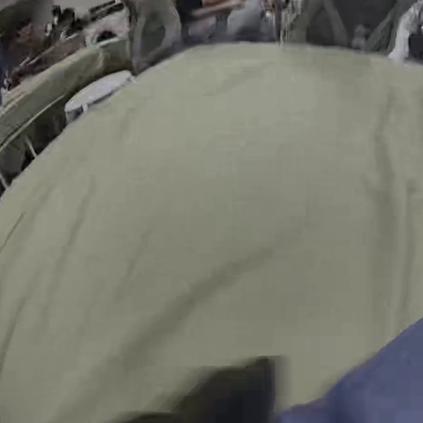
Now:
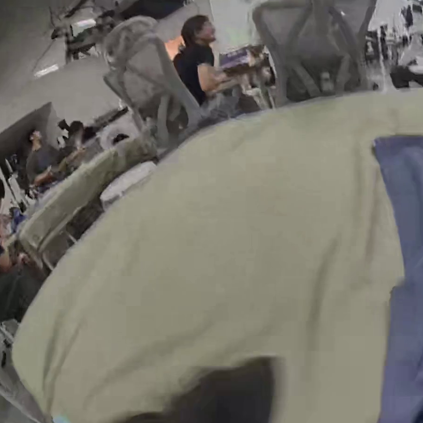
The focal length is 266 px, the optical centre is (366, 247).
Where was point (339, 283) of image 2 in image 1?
[350, 372]
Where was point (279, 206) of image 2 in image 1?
[272, 208]
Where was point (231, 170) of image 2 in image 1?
[215, 120]
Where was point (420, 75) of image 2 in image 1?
out of view
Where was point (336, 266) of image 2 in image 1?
[347, 344]
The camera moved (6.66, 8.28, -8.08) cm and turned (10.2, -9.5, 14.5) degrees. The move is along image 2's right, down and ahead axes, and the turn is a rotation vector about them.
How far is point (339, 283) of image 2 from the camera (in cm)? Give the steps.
Match in image 1: (350, 372)
Lens distortion: too large to triangulate
Depth by eye ≈ 23.7 cm
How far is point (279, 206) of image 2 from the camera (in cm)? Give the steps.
Match in image 1: (272, 208)
Lens distortion: small
Corrected for the turn = (272, 208) rotated by (-10.2, 9.5, -14.5) degrees = (319, 274)
Shift in y = 274 - 206 = 68 px
Pixels from centre = 274 - 247 = 27 px
Depth = (focal length * move down - pixels from centre * move ahead) / shift = (266 * 8.28 - 27 * (-8.08)) / 68 = (2202.48 - (-218.16)) / 68 = 2420.64 / 68 = 35.6 cm
